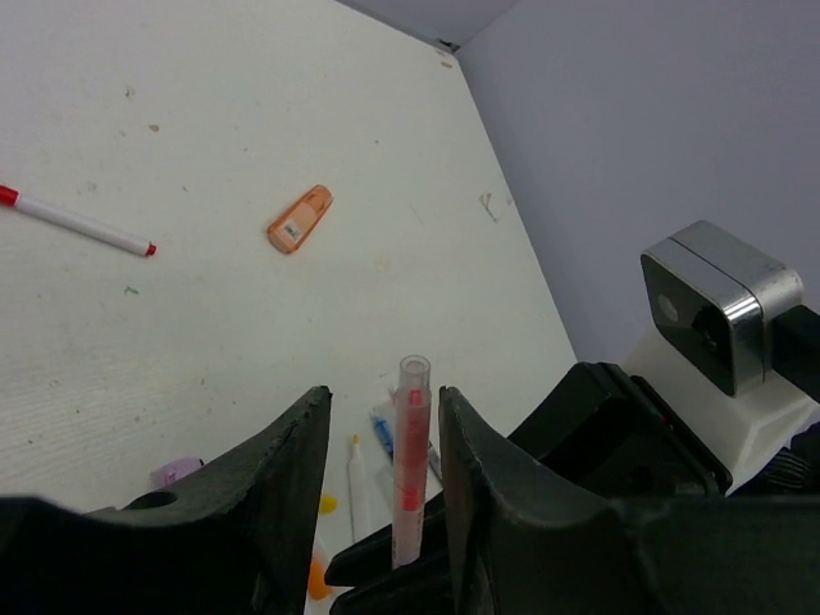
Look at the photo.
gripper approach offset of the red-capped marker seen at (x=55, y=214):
143 mm
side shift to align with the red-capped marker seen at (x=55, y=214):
191 mm left
